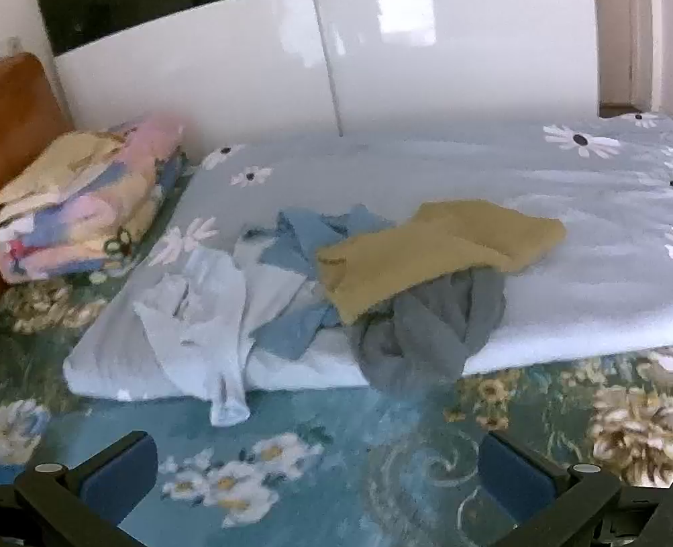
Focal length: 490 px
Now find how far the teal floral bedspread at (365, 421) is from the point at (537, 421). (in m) 0.234 metres
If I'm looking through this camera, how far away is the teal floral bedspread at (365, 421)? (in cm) 66.2 centimetres
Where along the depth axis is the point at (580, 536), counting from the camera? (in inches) 2.6 inches
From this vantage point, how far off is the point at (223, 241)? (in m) 1.042 metres
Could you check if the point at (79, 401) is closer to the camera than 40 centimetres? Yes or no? no
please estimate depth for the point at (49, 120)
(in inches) 59.3 inches
